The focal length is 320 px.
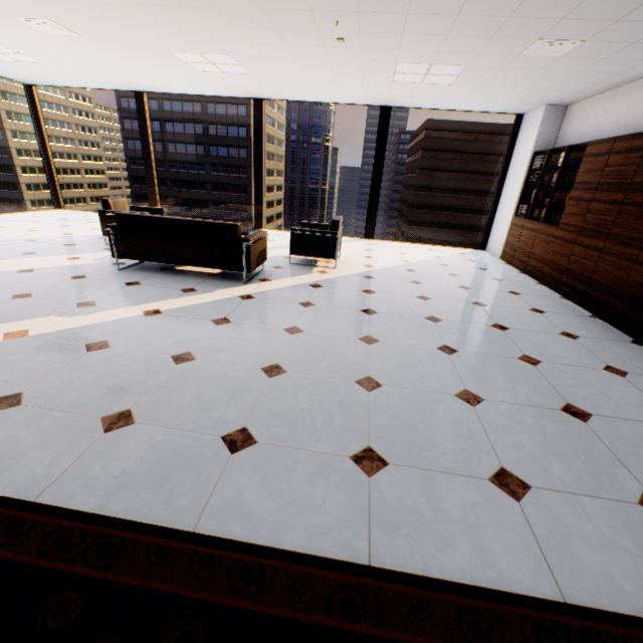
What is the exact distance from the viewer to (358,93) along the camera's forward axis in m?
6.51

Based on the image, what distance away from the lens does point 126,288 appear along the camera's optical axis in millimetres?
3922

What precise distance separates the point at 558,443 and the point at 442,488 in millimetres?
945

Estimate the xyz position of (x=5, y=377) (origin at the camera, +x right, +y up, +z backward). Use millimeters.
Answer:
(-2179, -384, -2217)

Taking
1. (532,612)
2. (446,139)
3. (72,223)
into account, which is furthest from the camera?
(446,139)

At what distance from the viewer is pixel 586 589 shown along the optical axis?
4.21 ft

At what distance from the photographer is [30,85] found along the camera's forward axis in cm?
814

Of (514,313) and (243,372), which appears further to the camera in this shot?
(514,313)

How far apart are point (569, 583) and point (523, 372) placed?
5.89ft

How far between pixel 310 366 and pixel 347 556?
145cm

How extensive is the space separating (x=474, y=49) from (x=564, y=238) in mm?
3050

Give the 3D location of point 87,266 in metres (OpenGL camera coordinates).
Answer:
(-3.35, 0.78, -4.61)

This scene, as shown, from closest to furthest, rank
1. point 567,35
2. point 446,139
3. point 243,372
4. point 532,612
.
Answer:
point 532,612
point 243,372
point 567,35
point 446,139

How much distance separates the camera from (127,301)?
140 inches

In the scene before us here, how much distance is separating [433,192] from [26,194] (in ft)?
287

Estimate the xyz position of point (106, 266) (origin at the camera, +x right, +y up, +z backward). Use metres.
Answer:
(-3.12, 0.80, -4.67)

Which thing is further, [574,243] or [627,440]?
[574,243]

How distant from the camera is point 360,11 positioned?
3324 millimetres

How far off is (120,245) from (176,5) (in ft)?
9.28

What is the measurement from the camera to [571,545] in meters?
1.44

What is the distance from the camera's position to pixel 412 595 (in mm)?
1210

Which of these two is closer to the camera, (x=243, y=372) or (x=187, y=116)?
(x=243, y=372)

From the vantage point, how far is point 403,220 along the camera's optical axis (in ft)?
228
